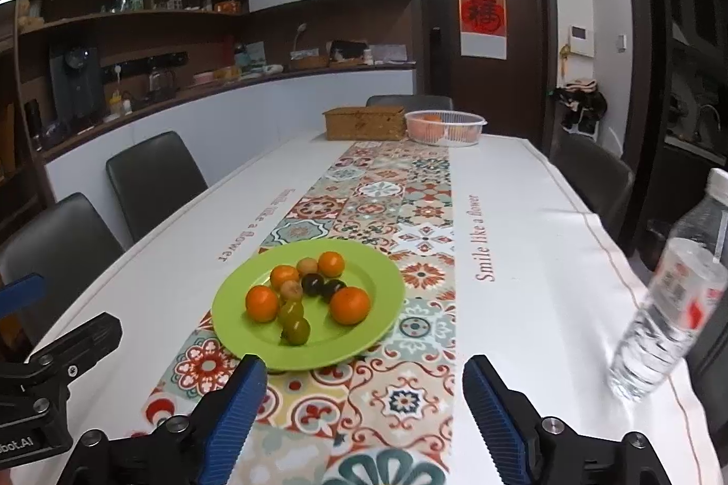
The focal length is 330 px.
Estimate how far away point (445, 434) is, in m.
0.23
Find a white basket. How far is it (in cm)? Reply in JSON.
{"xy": [434, 127], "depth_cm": 88.7}
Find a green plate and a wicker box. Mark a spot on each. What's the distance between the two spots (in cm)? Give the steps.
Green plate: pixel (332, 342), depth ~ 30.7 cm
Wicker box: pixel (379, 123), depth ~ 96.1 cm
Offset across the image ~ 53.6 cm
Depth offset = 96.1 - 30.7 = 65.4 cm
Straight-line distance = sqrt(offset across the image**2 + depth offset**2) = sqrt(53.6**2 + 65.4**2) = 84.6 cm
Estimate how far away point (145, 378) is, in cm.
28.3
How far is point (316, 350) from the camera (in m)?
0.30
